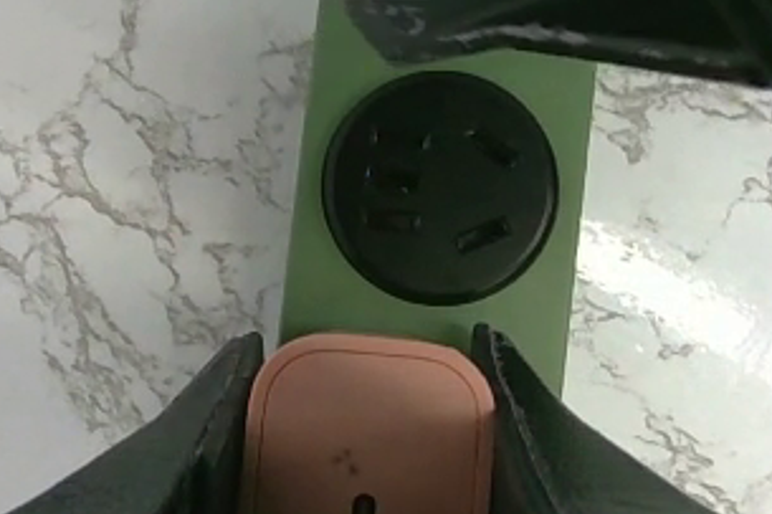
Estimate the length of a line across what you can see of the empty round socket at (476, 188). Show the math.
Real size ≈ 3.6 cm
Endpoints: (325, 188), (558, 188)
Apparent size = 558 - 325 = 233 px
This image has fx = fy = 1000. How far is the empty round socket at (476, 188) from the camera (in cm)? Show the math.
Distance = focal length * real size / apparent size = 1000 * 3.6 / 233 = 15.5 cm
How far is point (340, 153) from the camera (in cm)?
15.5
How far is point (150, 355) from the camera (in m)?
0.182
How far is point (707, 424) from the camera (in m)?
0.185
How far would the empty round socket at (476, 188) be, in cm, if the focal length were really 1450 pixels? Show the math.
Distance = focal length * real size / apparent size = 1450 * 3.6 / 233 = 22.4 cm
